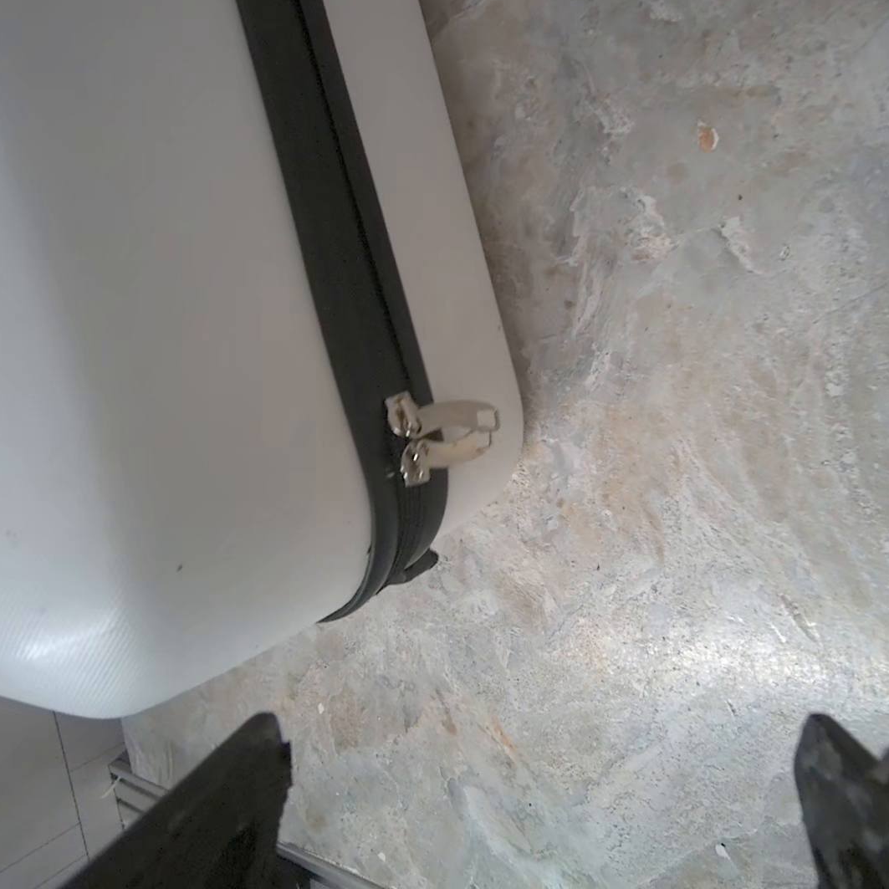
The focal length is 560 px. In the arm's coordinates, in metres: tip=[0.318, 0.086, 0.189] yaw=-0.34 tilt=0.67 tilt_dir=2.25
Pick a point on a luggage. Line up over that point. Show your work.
Luggage: pixel (58, 277)
Spot straight below the gripper: (752, 501)
Gap right in the image ~ -0.103 m
Gap up in the image ~ 0.076 m
Image right, in the arm's axes = (cos(yaw), sin(yaw)) = (cos(-0.34), sin(-0.34)) = (0.943, -0.333)
Image up, in the arm's axes = (-sin(yaw), cos(yaw)) = (0.333, 0.943)
Move = gap right * image right + gap up * image up = -0.103 * (0.943, -0.333) + 0.076 * (0.333, 0.943) = (-0.072, 0.106) m
Target = tip + move = (0.318, 0.086) + (-0.072, 0.106) = (0.246, 0.192) m
Length of the move = sqrt((-0.072)**2 + 0.106**2) = 0.128 m
Lined up to begin with (within 0.02 m)? 0.128 >= 0.02, so no
